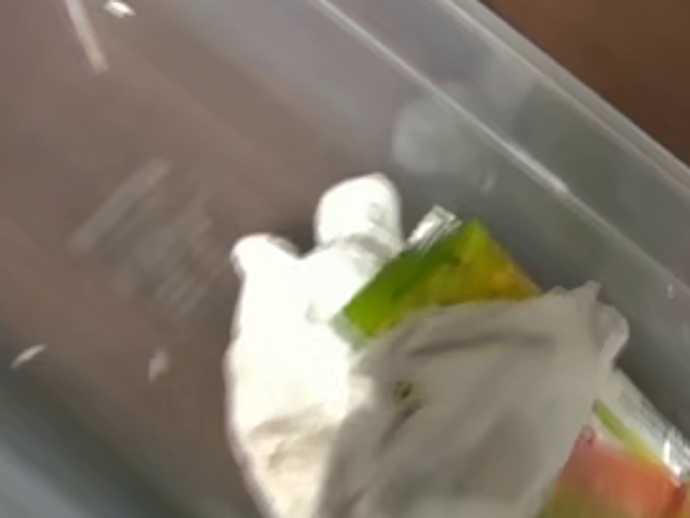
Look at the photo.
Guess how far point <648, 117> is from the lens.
26.8 centimetres.
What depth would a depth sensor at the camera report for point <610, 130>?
15.8 centimetres.
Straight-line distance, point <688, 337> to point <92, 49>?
19.4 centimetres.
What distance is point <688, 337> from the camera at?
20.3 centimetres.
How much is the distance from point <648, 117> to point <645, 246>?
10.3 centimetres.
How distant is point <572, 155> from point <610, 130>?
1.7 centimetres.
